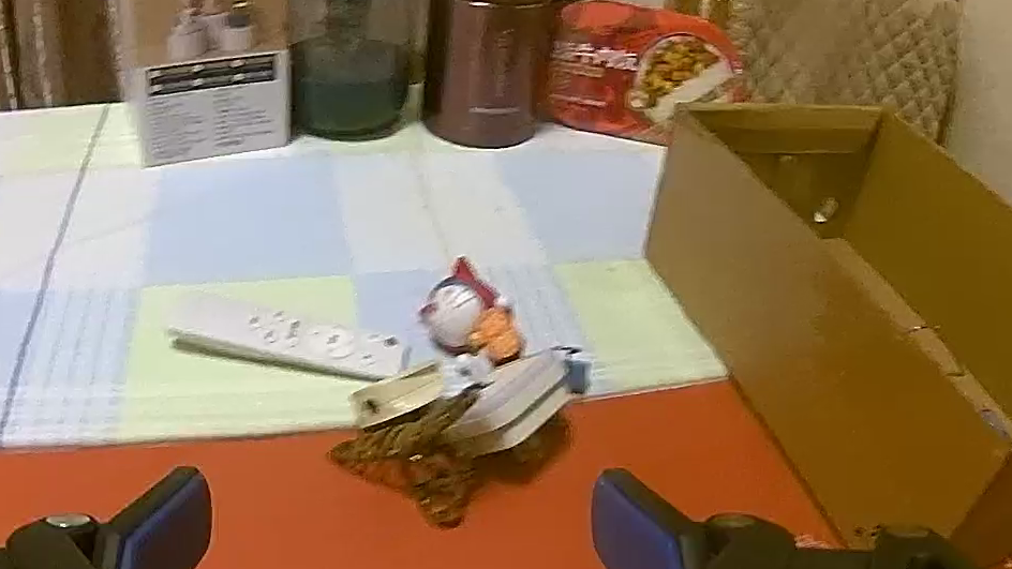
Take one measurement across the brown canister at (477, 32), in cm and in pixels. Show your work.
Actual size ≈ 10.8 cm
Opposite edges: (430, 28), (550, 39)
Apparent size = √((550 − 430)² + (39 − 28)²) = 121 px
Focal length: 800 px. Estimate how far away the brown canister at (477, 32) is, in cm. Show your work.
Distance from the camera = focal length × actual size ÷ apparent size = 800 × 10.8 ÷ 121 = 71.4 cm
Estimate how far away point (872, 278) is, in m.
0.59
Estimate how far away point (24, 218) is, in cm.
58.9
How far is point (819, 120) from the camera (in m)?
0.55
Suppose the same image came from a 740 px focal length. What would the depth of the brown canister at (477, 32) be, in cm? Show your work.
Distance from the camera = focal length × actual size ÷ apparent size = 740 × 10.8 ÷ 121 = 66.0 cm
